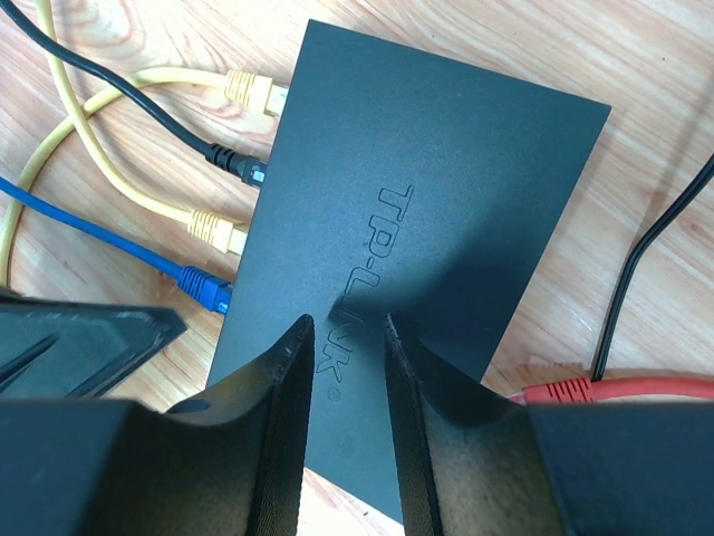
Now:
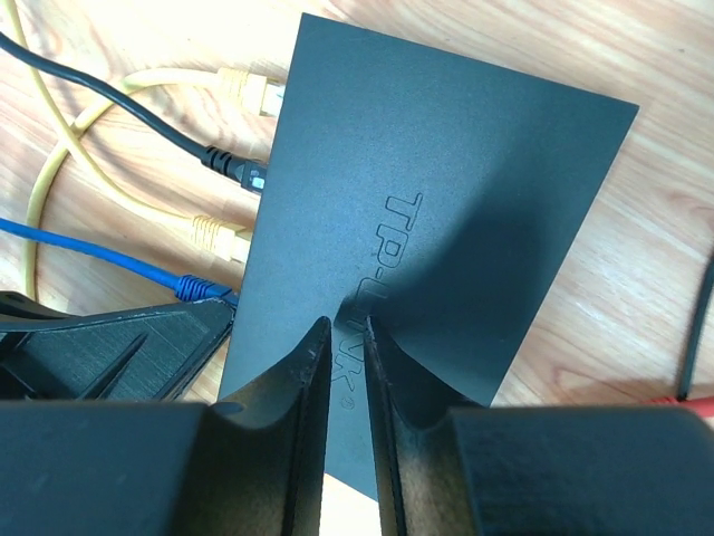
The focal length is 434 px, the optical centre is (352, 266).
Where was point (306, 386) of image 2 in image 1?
on the gripper
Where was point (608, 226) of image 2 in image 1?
[588, 218]
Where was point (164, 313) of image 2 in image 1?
moved
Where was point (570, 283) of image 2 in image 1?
[547, 269]
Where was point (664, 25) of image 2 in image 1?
[649, 34]
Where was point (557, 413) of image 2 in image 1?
on the gripper
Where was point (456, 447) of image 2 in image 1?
on the gripper
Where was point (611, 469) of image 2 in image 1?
on the gripper
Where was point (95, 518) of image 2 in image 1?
on the gripper
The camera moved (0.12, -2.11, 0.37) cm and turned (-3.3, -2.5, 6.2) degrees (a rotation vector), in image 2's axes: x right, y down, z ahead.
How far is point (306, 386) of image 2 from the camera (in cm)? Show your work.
In image 1: it moves with the camera, so can't triangulate
Estimated depth ≈ 8.5 cm
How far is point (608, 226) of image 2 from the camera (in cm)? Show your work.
In image 1: (588, 218)
Lens distortion: small
Without the rotation = (588, 218) rotated by (3.3, 2.5, -6.2) degrees = (607, 164)
Disparity in y = 164 - 226 = -62 px
Pixels from centre = 164 - 266 = -102 px
Depth = (focal length · move down - pixels from centre · move ahead) / disparity = (434 · (-2.11) - (-102) · 0.37) / (-62) = (-915.74 - (-37.74)) / (-62) = -878 / (-62) = 14.2 cm
